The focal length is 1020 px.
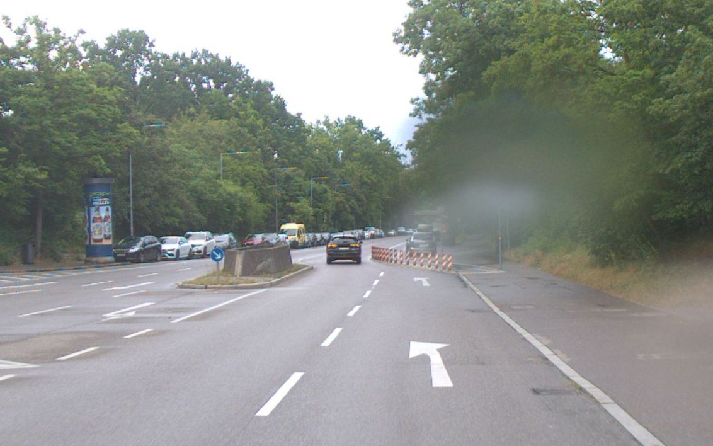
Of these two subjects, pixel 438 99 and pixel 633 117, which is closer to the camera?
pixel 633 117

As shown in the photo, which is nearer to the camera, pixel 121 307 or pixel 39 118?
pixel 121 307

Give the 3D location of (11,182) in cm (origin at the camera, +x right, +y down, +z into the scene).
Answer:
(-1691, -186, 5091)

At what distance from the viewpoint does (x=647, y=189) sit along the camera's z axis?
24.8 m

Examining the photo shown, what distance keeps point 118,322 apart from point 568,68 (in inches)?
519

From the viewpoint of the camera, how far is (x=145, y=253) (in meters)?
57.5

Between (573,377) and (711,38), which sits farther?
(711,38)

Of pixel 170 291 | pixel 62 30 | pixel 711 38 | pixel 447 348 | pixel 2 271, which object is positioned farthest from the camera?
pixel 62 30

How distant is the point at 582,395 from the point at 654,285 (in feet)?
48.9

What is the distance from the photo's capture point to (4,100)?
165 ft

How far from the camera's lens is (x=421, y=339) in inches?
639

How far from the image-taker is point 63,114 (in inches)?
2100

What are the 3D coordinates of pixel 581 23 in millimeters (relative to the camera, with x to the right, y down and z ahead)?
(5746, -4842, 25751)

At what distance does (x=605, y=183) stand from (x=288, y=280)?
13.4 m

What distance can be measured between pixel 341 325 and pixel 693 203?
32.6 ft

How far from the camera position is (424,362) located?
13115 mm

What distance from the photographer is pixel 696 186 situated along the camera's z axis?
26099 millimetres

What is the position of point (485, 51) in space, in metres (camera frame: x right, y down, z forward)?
(7.82, -9.95, 61.64)

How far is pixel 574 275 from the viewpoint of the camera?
33.2 meters

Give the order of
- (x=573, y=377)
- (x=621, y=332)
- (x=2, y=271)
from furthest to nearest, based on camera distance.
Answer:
1. (x=2, y=271)
2. (x=621, y=332)
3. (x=573, y=377)

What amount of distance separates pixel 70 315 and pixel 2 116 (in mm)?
32282

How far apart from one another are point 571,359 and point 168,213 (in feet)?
212

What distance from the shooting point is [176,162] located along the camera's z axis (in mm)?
76230
